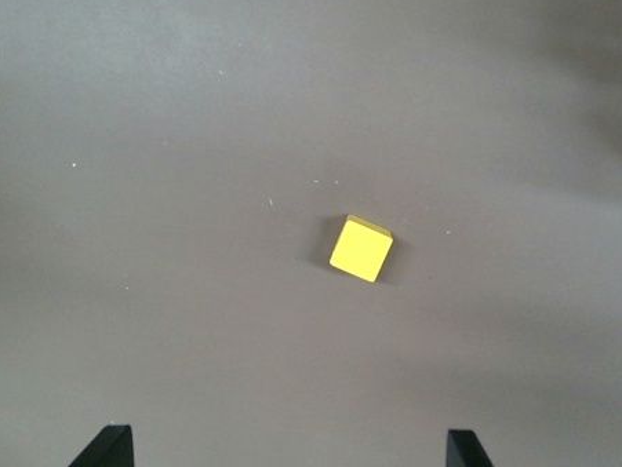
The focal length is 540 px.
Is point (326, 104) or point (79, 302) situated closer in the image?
point (326, 104)

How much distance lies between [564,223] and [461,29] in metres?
0.23

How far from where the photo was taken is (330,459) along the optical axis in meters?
0.63

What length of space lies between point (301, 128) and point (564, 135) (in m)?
0.27

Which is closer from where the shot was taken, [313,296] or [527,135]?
[527,135]

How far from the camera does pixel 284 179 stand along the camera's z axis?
0.58m

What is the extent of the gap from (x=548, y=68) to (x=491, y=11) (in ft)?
0.27

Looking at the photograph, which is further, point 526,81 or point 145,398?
point 145,398

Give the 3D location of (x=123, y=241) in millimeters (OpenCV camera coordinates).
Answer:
(-211, 10, 608)

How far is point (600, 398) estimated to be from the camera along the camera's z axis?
0.59 m

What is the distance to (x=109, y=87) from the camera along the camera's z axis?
58.1 centimetres

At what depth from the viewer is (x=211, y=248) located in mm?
600

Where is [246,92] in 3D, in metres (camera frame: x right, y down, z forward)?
(-0.068, -0.148, 0.568)

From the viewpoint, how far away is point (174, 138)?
1.913 ft

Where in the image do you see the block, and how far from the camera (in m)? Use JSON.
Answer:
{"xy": [359, 250], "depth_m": 0.548}

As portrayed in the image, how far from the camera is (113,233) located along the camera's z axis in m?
0.61

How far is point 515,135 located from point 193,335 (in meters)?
0.42

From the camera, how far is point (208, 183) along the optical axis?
58.8 cm
